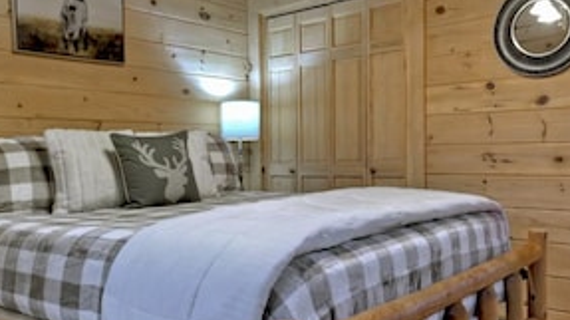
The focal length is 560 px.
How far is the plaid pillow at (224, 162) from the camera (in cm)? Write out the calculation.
Opposite edges: (218, 135), (226, 192)
True size ≈ 33.4 cm
Size in the image = √((226 − 218)² + (192 − 135)²) = 58 px
Depth = focal length × true size / size in the image = 560 × 33.4 / 58 = 322.5 cm
